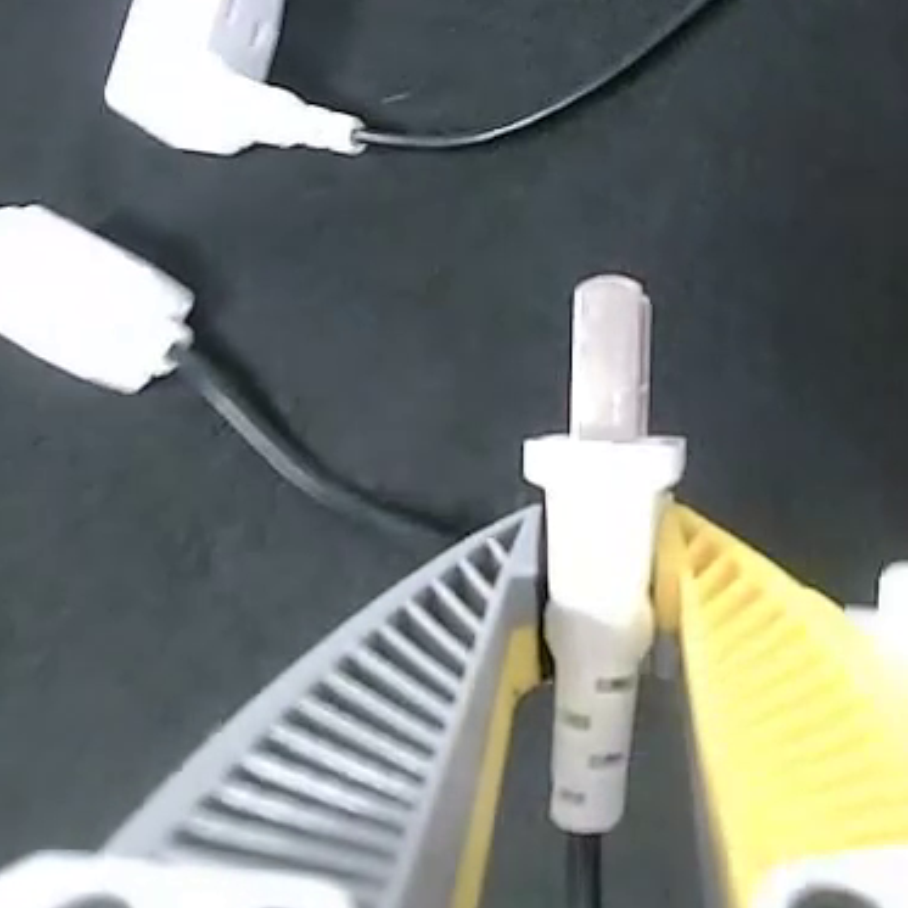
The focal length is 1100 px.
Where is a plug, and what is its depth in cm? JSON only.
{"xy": [203, 23], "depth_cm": 24.6}
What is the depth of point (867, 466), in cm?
21.2
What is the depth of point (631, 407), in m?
0.124
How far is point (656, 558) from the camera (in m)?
0.124
